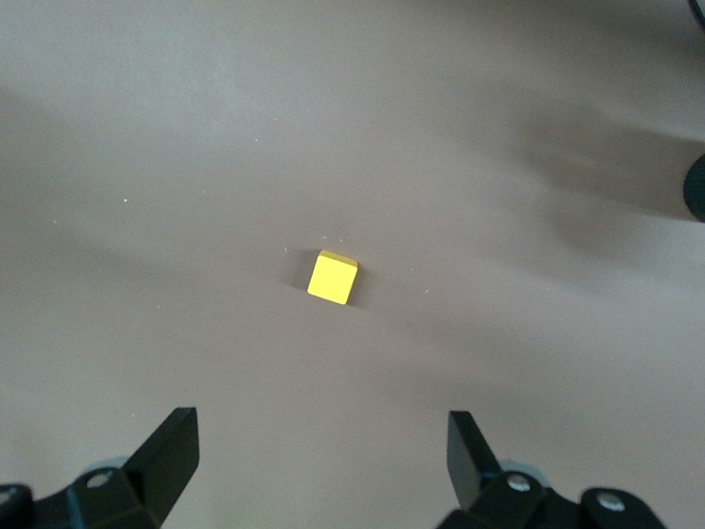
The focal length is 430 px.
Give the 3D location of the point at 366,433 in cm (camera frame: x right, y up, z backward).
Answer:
(1.6, -23.7, -60.3)

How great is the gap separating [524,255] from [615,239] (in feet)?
0.38

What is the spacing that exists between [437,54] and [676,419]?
1.921ft

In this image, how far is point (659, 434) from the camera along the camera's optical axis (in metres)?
0.59

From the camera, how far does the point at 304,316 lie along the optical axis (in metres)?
0.58

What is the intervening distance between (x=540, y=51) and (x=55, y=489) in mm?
909

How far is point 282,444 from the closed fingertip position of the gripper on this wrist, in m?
0.50

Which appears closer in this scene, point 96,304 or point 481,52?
point 481,52

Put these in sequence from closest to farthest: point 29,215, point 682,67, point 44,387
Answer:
point 682,67
point 29,215
point 44,387

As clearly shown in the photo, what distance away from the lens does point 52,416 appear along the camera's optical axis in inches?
24.23

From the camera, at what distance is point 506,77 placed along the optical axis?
517mm

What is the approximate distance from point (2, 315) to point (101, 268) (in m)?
0.16

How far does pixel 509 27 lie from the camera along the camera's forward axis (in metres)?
0.51

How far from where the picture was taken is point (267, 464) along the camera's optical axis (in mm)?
617

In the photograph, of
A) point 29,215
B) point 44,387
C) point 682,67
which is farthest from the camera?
point 44,387

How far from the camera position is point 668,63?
20.01 inches

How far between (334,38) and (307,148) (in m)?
0.14

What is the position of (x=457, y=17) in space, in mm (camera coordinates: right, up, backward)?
(123, 299, -508)

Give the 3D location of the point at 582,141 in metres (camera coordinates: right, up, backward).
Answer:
(0.282, 0.155, -0.526)

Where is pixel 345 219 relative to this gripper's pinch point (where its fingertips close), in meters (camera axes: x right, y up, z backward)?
(-0.002, 0.120, -0.389)

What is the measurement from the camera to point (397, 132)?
53.3 centimetres

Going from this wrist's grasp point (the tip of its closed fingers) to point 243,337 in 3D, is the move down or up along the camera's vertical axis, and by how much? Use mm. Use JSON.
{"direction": "down", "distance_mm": 38}

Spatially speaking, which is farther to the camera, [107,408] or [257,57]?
[107,408]

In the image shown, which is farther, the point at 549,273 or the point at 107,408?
the point at 107,408

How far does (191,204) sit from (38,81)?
24.4cm

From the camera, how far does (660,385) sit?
57.6cm

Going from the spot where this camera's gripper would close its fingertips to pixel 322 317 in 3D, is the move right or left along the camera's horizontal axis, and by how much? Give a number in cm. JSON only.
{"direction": "left", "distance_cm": 3.4}
